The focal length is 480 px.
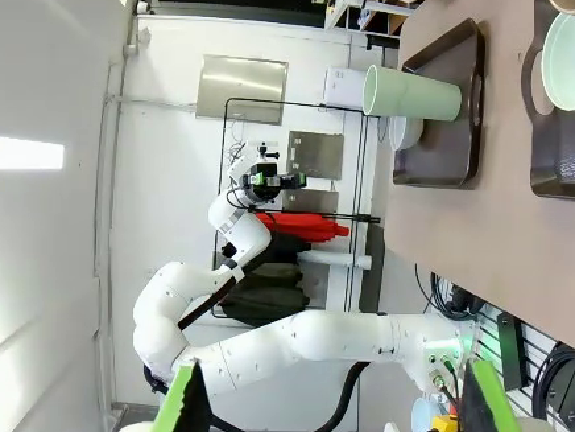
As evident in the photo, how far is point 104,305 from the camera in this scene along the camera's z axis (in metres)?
4.156

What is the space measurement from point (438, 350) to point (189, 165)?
11.889ft

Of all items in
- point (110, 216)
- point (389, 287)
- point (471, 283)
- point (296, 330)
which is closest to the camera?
point (471, 283)

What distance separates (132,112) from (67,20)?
4.439 feet

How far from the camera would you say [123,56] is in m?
4.083

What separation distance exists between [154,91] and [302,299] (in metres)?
2.309

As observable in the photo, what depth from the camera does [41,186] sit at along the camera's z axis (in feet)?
9.471

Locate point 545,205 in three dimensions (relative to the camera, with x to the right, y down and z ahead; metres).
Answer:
(0.309, -0.016, 0.519)

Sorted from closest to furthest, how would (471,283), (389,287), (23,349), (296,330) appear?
(471,283), (296,330), (23,349), (389,287)

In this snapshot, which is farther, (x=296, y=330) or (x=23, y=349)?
(x=23, y=349)

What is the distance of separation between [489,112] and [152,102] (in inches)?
155.75

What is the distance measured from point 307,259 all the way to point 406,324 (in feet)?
10.851

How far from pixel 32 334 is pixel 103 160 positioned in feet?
5.556

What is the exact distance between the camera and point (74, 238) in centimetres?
347.7

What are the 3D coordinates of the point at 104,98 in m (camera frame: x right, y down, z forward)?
(-1.575, -1.015, 3.844)

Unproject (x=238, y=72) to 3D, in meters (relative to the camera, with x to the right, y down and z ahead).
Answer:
(-0.463, -1.314, 4.241)

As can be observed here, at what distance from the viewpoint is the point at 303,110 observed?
432.9cm

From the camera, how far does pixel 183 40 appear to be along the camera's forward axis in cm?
416.9

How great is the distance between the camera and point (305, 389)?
4275 millimetres

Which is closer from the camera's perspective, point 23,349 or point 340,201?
point 23,349

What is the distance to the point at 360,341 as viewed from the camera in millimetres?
960

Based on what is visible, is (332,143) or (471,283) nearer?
(471,283)

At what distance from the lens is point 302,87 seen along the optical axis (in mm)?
4302
